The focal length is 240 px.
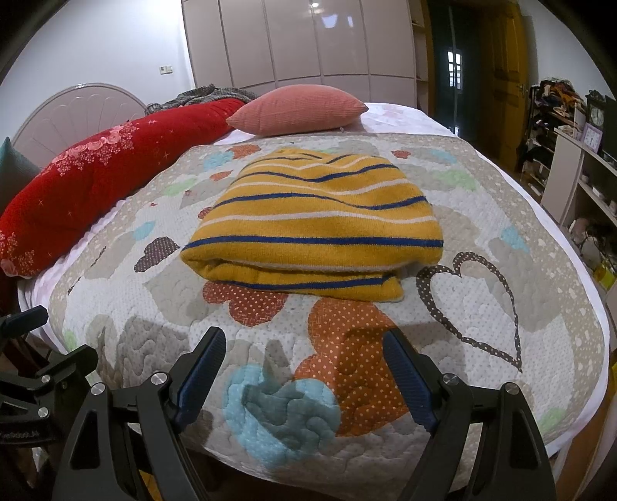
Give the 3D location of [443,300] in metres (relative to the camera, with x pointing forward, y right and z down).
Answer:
(0.179, 0.121, 0.030)

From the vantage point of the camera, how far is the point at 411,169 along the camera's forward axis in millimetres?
375

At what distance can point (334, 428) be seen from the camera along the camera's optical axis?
0.136 metres

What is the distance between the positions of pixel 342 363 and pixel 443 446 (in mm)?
116

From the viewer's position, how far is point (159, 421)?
51 mm

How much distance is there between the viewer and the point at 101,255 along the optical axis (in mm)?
307

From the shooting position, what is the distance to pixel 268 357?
166mm

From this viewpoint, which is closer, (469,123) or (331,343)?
(331,343)

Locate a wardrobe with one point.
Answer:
(301,42)

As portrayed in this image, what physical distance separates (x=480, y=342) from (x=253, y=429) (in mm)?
189

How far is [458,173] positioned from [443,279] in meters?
0.291

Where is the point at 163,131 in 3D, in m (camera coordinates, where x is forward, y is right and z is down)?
(0.549, -0.436, -0.417)

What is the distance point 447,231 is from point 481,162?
345 millimetres

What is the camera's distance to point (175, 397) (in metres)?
0.065

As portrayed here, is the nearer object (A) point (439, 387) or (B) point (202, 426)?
(A) point (439, 387)

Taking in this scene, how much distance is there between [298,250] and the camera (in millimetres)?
177

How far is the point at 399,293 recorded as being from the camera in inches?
7.02
